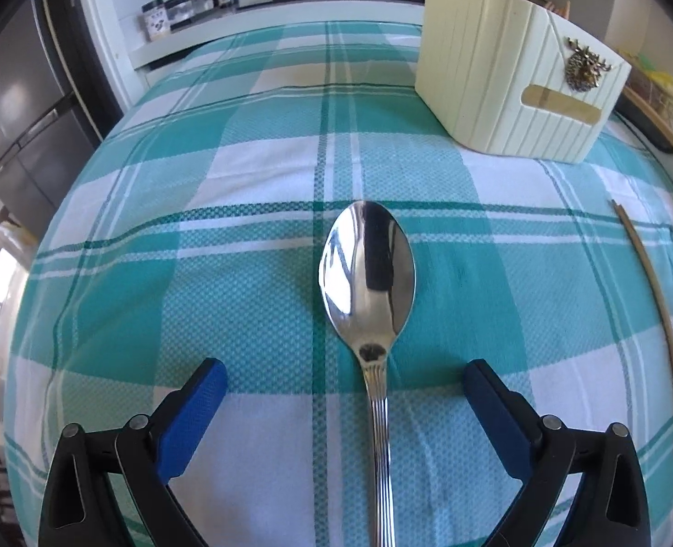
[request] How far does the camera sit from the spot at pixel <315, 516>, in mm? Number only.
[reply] 79
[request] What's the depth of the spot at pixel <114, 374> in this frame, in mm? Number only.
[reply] 106
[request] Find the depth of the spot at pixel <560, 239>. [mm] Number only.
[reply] 138
